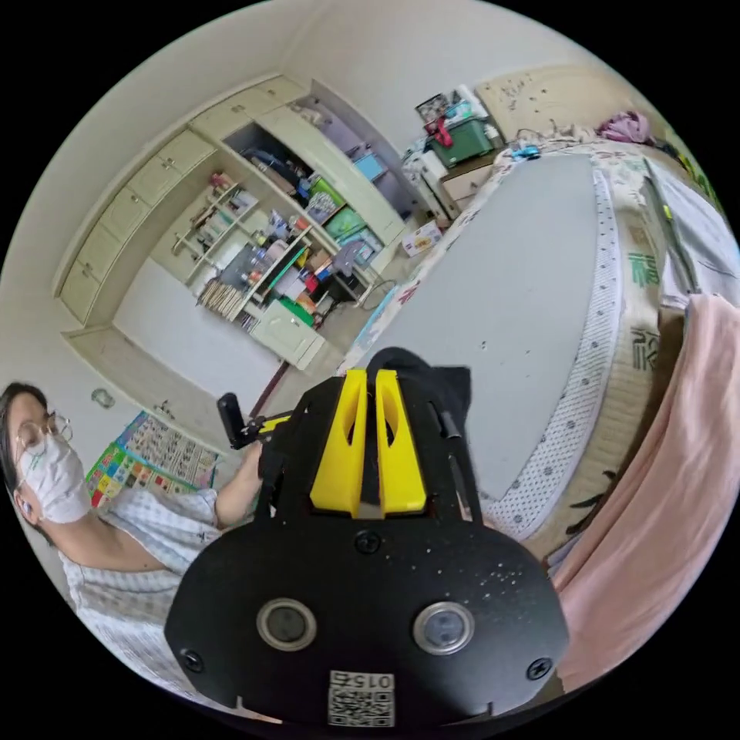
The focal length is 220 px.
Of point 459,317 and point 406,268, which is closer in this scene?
point 459,317

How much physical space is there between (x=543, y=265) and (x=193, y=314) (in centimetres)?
279.8

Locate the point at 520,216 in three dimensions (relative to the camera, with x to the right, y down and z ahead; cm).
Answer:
(44.5, -47.5, 45.0)

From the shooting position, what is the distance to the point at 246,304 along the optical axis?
174.0 centimetres

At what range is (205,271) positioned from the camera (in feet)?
5.805

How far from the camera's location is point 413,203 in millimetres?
2211

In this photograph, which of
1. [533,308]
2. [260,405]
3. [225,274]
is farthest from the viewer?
[260,405]

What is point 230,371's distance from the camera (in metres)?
2.266

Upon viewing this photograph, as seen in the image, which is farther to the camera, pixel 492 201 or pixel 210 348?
pixel 210 348

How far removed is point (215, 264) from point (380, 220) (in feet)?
6.054

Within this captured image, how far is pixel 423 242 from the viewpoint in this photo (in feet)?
5.884

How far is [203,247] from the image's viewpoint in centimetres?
162.8

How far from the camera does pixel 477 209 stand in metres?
0.676

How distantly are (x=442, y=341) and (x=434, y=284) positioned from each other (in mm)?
220

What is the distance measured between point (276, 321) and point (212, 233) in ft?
4.100

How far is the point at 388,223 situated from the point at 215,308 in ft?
6.575

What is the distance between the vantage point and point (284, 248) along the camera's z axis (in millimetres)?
1759

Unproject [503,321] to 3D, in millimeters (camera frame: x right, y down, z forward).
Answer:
(228, -93, 328)

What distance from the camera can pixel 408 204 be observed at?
223.3cm

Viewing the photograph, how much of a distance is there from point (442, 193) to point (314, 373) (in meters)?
2.045

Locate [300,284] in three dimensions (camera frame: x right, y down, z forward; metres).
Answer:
(-0.776, -0.991, 2.158)

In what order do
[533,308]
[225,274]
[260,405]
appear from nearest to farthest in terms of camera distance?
[533,308] → [225,274] → [260,405]

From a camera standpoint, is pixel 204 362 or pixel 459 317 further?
pixel 204 362
